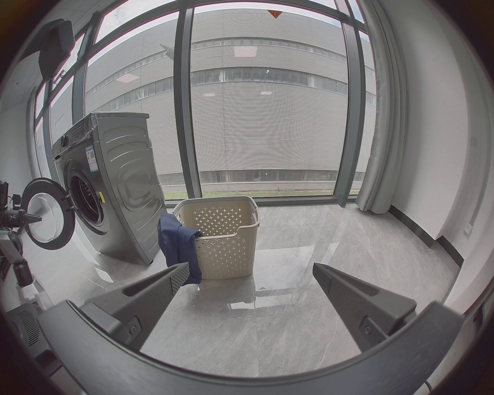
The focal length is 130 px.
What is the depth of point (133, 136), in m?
0.53
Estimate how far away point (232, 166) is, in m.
1.18
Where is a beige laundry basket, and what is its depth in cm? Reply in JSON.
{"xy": [226, 246], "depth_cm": 50.1}
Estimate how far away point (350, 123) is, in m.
0.94
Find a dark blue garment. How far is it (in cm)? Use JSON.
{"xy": [178, 244], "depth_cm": 41.7}
